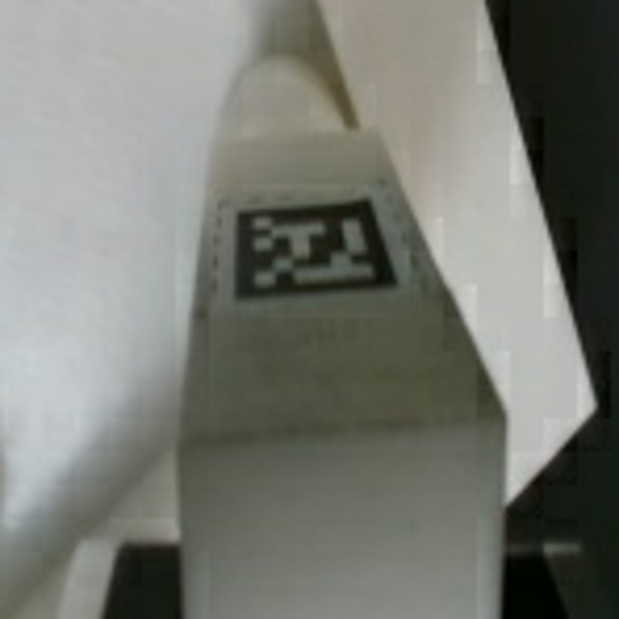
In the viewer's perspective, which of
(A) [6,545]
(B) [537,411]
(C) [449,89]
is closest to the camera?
(C) [449,89]

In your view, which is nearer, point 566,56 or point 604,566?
point 566,56

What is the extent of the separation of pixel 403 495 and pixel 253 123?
0.299ft

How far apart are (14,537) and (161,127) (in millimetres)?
74

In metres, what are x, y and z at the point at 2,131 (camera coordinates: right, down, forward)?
(-0.071, -0.023, 0.150)

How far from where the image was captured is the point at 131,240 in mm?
159

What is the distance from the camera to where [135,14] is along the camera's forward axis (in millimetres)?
148

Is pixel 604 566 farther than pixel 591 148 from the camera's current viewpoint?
Yes

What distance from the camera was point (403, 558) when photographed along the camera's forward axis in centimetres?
6.6

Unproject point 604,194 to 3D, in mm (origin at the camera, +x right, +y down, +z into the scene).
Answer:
(75, -17, 171)

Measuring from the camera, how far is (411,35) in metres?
0.129

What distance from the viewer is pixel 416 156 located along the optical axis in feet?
0.444

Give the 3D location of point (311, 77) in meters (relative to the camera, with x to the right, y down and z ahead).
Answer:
(0.001, -0.030, 0.151)

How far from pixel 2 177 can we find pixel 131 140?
31mm

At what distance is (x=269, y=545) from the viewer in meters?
0.064

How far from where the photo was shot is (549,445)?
0.155 m

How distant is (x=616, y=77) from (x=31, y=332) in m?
0.148

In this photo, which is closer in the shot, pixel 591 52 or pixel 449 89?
pixel 449 89

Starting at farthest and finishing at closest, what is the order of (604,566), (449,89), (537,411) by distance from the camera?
(604,566) → (537,411) → (449,89)

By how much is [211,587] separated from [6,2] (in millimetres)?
112

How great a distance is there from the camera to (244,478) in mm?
63

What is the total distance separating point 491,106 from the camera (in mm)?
134
